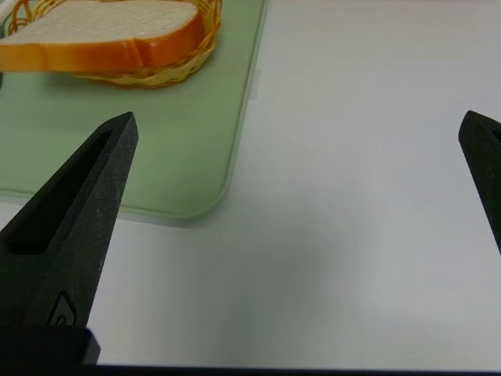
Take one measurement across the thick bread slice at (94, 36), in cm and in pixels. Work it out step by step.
Actual size ≈ 13.7 cm
Edges: (8, 36), (203, 36)
Size in pixels = 203 - 8 = 195 px
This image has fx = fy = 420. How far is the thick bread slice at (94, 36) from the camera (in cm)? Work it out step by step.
Depth = focal length * actual size / size in pixels = 420 * 13.7 / 195 = 29.5 cm
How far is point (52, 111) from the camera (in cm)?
36.7
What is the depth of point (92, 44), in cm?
28.0
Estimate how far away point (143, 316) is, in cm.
28.3
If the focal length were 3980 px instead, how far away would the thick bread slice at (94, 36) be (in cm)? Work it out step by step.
Depth = focal length * actual size / size in pixels = 3980 * 13.7 / 195 = 279.6 cm
